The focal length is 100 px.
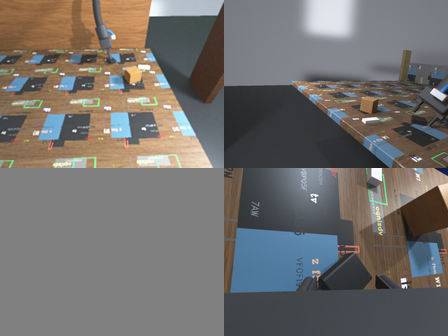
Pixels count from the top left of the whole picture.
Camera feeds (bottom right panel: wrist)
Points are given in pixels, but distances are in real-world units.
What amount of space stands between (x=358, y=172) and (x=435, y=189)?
4.53 inches

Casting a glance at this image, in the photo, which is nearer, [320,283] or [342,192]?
[320,283]

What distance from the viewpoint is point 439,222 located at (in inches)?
5.86

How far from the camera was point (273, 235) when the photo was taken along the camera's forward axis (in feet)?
0.333

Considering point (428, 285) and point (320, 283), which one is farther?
point (428, 285)

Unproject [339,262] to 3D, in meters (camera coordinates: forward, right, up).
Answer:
(0.109, 0.004, -0.011)

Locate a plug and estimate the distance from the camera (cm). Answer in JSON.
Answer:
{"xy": [345, 275], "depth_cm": 10.1}

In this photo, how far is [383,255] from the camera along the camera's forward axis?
153 millimetres

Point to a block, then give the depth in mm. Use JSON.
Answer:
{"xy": [427, 211], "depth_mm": 156}

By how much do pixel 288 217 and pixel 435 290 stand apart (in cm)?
12.6

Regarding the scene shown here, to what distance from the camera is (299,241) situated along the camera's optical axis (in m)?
0.110

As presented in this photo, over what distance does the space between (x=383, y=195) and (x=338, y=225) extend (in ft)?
0.373

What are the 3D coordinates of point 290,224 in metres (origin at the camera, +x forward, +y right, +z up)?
(0.109, -0.051, 0.031)

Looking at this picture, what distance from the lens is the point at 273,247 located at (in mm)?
100

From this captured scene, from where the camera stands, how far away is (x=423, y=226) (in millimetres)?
167

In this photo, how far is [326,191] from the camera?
0.133 meters

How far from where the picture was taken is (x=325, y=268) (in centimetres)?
11.6

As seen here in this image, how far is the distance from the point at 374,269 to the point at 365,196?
0.117 meters

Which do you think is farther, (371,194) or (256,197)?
(371,194)
